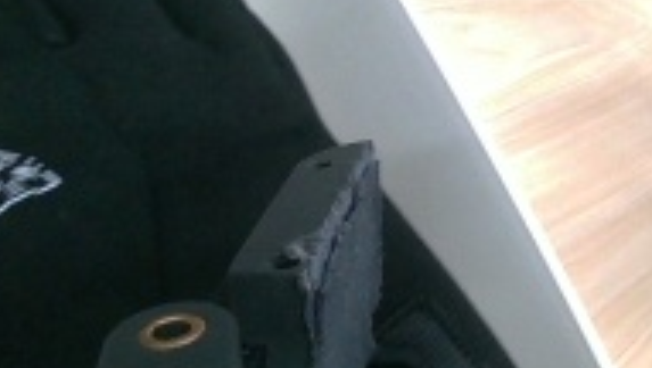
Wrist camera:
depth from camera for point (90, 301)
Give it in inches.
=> 5.9 inches
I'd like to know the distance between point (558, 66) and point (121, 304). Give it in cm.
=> 29.6 centimetres
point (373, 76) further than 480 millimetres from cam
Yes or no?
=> No
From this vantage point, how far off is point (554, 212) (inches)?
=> 13.2 inches
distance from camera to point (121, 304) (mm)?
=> 152 millimetres
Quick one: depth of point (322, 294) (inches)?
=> 3.1 inches
